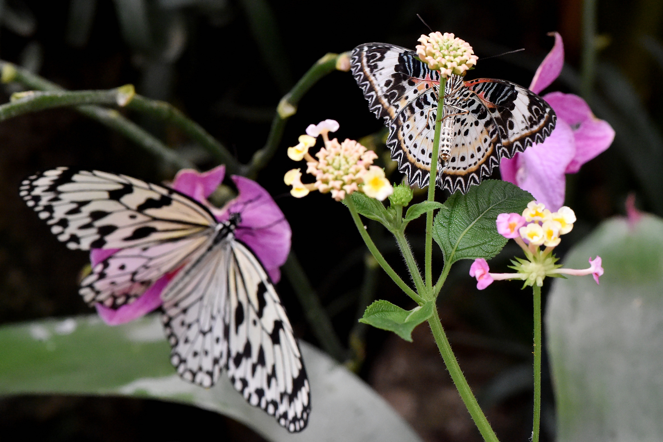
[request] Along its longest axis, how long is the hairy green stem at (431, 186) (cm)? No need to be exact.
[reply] 7 centimeters
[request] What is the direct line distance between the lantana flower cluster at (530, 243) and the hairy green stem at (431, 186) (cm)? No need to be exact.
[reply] 4 centimeters
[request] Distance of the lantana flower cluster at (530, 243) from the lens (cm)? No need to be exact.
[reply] 25 centimeters
